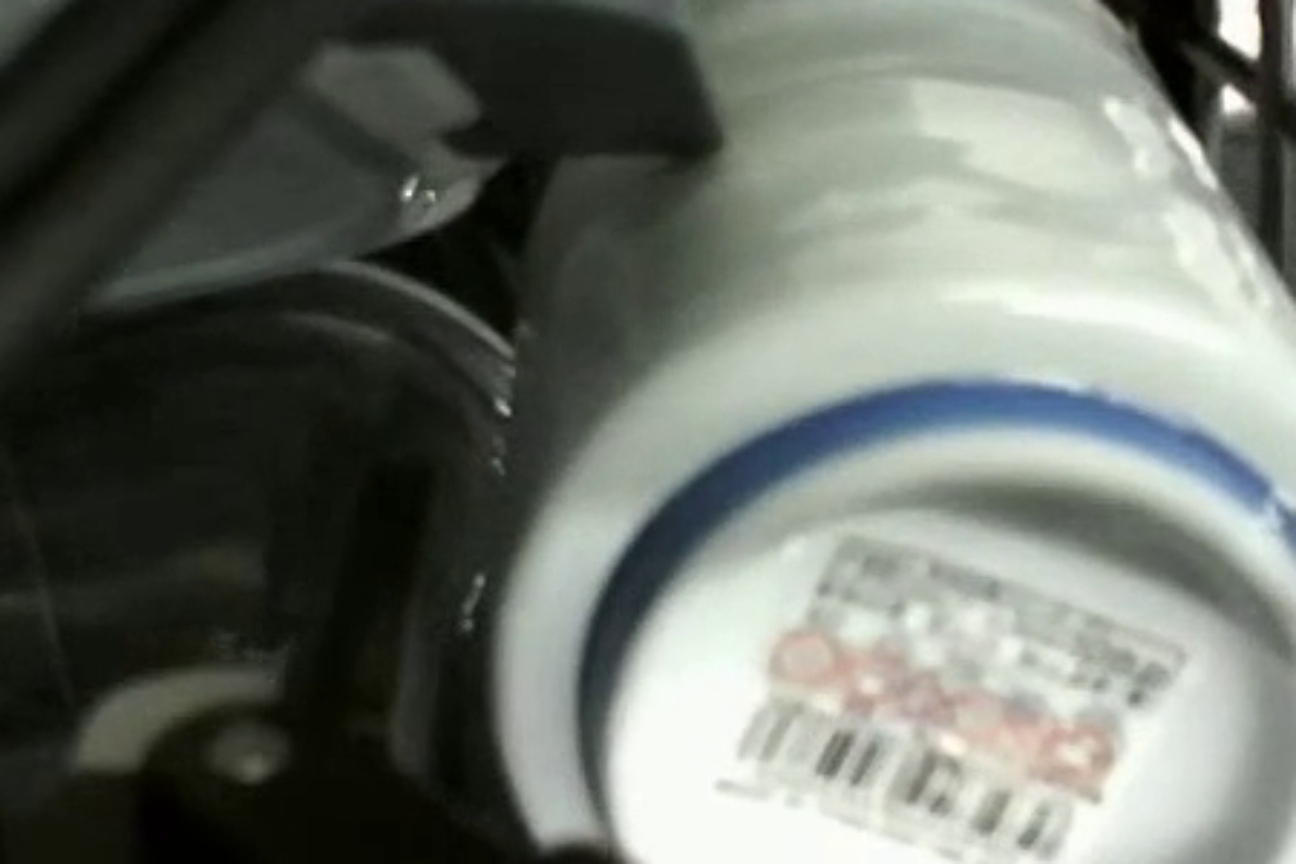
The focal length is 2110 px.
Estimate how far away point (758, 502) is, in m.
0.147
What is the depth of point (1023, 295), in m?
0.151
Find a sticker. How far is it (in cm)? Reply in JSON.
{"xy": [957, 692], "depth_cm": 15.5}
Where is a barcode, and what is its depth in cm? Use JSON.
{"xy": [879, 773], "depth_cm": 15.7}
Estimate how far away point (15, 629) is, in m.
0.210
